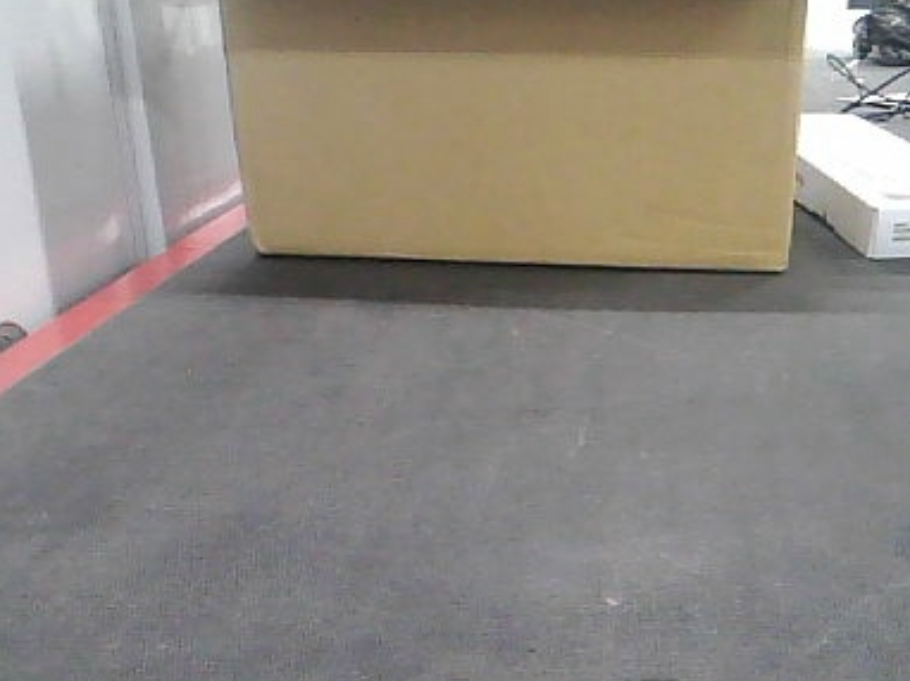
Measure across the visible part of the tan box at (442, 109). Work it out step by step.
Physical size: about 45.0 cm
Opposite edges: (234, 109), (796, 109)
Apparent size = 796 - 234 = 562 px
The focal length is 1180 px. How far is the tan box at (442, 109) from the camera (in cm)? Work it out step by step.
Depth = focal length * physical size / apparent size = 1180 * 45.0 / 562 = 94.5 cm
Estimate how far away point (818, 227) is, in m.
1.149
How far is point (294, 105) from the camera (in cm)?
95.1
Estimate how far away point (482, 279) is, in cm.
95.4
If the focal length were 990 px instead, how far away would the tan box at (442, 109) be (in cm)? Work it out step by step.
Depth = focal length * physical size / apparent size = 990 * 45.0 / 562 = 79.3 cm
